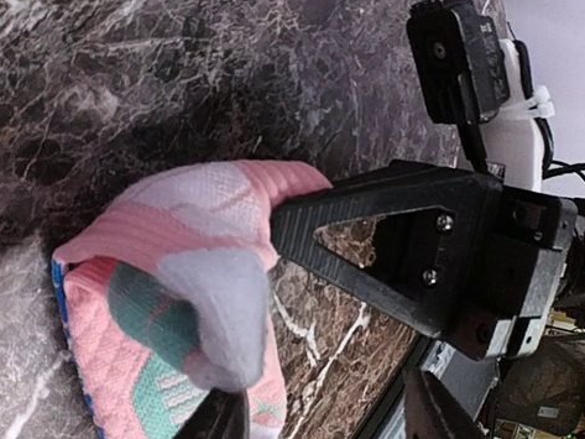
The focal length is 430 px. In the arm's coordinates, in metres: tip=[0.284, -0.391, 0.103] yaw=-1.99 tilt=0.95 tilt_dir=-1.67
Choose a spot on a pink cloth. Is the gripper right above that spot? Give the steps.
Pink cloth: pixel (192, 225)
Spot straight below the gripper: (138, 293)
Error right in the picture ~ -0.001 m
Error up in the picture ~ 0.036 m
Picture right, in the arm's axes = (cos(yaw), sin(yaw)) = (cos(-1.99), sin(-1.99)) = (-0.407, -0.913)
Picture up, in the arm's axes = (-sin(yaw), cos(yaw)) = (0.913, -0.407)
Move = error right * picture right + error up * picture up = -0.001 * (-0.407, -0.913) + 0.036 * (0.913, -0.407) = (0.033, -0.014) m
Target = tip + move = (0.284, -0.391) + (0.033, -0.014) = (0.317, -0.405) m
Distance to move = sqrt(0.033**2 + (-0.014)**2) = 0.036 m
Lined up (within 0.02 m)? 0.036 >= 0.02, so no
